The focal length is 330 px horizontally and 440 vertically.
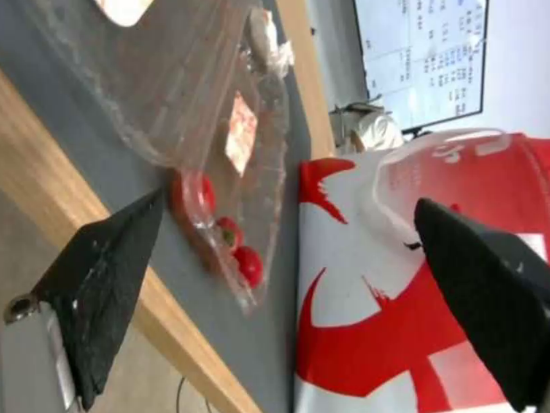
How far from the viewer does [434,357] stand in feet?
0.985

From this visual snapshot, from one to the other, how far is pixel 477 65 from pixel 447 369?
319.7cm

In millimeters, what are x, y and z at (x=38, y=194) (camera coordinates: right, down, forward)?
(-92, -4, 122)

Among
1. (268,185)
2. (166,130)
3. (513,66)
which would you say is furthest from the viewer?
(513,66)

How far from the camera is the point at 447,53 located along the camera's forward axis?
9.453ft

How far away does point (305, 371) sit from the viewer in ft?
1.163

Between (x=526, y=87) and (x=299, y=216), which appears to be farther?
(x=526, y=87)

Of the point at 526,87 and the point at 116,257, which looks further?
the point at 526,87

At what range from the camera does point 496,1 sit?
2551mm

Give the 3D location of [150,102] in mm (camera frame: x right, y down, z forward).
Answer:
(-70, -44, 181)

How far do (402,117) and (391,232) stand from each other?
357.3cm

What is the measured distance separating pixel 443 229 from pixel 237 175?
17.5 centimetres

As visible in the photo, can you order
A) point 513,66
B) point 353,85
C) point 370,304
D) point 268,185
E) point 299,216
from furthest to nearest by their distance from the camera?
point 353,85 → point 513,66 → point 299,216 → point 370,304 → point 268,185

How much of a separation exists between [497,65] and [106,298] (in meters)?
3.457

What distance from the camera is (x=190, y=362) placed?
0.200 m

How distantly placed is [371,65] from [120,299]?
11.287 ft

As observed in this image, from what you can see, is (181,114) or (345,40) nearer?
(181,114)

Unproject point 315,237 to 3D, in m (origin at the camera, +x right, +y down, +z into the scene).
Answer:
(0.050, 0.029, 0.417)

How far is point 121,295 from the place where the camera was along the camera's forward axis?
0.092 metres

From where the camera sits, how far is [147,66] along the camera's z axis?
18.5cm

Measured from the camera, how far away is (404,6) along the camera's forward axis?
9.025ft

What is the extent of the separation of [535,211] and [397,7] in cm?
294.5

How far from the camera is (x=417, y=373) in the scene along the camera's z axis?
0.305 meters
